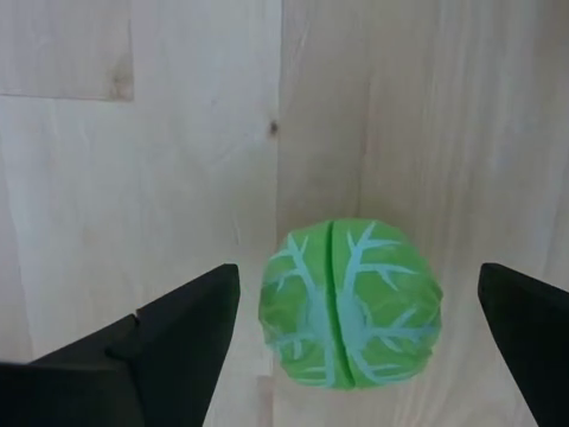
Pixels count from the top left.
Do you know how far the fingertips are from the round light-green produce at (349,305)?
1.6 centimeters in a straight line.
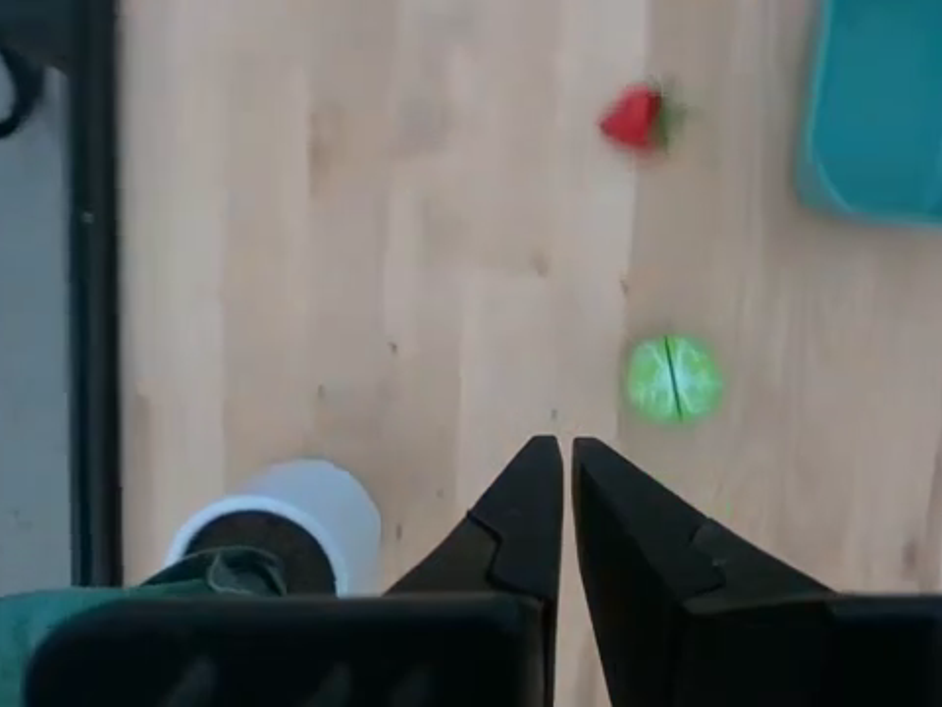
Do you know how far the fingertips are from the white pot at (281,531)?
24.3 centimeters in a straight line.
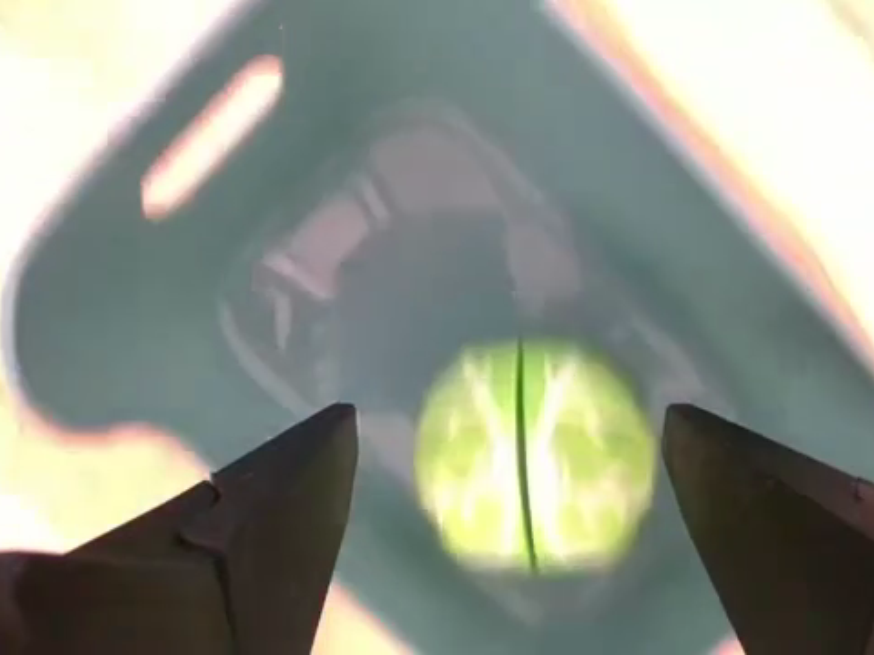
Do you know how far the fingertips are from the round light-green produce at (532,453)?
0.6 centimeters in a straight line.
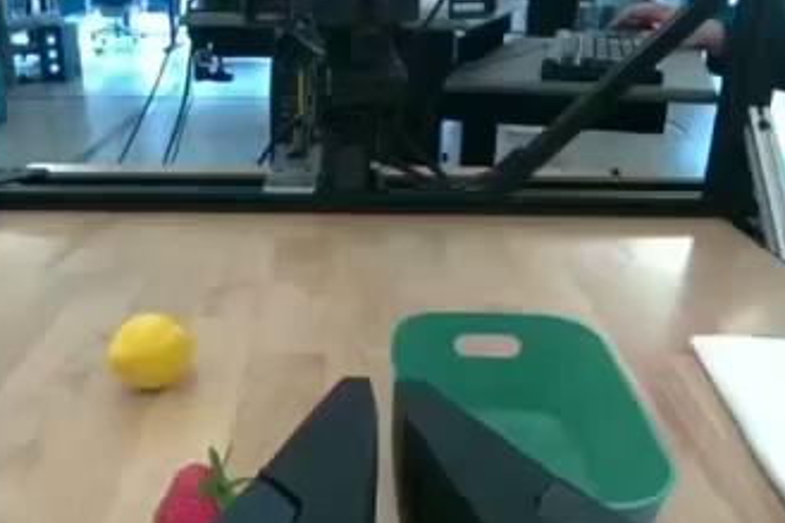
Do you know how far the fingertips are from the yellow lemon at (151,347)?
33.1 centimeters in a straight line.
